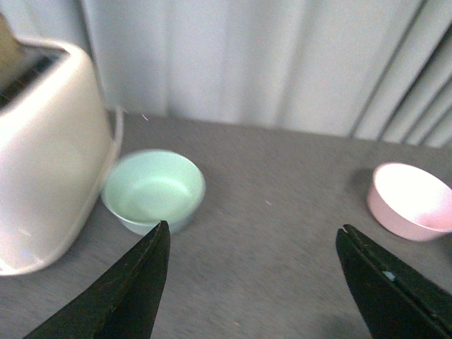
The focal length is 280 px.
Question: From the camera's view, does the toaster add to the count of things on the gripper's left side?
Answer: yes

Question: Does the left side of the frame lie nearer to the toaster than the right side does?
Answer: yes

